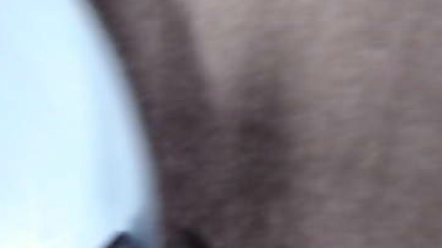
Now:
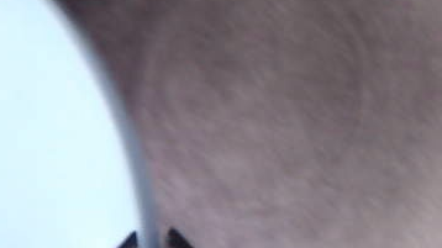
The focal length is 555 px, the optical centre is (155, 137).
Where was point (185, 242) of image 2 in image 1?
on the gripper
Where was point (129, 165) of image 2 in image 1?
moved
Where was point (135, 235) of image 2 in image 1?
on the gripper
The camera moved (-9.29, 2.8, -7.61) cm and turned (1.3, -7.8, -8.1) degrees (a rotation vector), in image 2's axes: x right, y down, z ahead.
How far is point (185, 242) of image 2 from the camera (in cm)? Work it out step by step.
Match in image 1: it moves with the camera, so can't triangulate
Estimated depth ≈ 12.2 cm
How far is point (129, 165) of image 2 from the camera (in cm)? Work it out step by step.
Match in image 1: it moved, so can't triangulate
Estimated depth ≈ 15.4 cm
